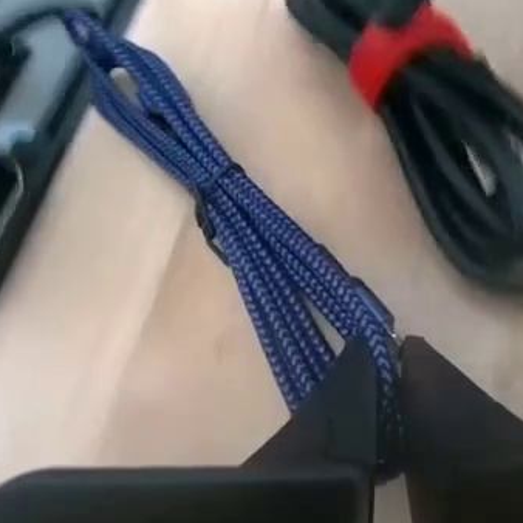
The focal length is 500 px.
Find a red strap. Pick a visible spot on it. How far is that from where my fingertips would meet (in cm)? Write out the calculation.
Where the fingertips would meet: at (381, 361), depth ≈ 10.9 cm
Red strap: at (387, 47), depth ≈ 11.7 cm
Forward = object depth - fingertip depth = 11.7 - 10.9 = 0.8 cm
Right of the fingertips ≈ 0.2 cm
Down from the fingertips ≈ -7.2 cm
Total distance = sqrt(forward^2 + right^2 + down^2) = sqrt(0.8^2 + 0.2^2 + (-7.2)^2) = 7.2 cm
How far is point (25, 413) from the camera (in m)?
0.133
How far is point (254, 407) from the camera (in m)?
0.117
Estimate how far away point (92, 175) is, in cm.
16.1
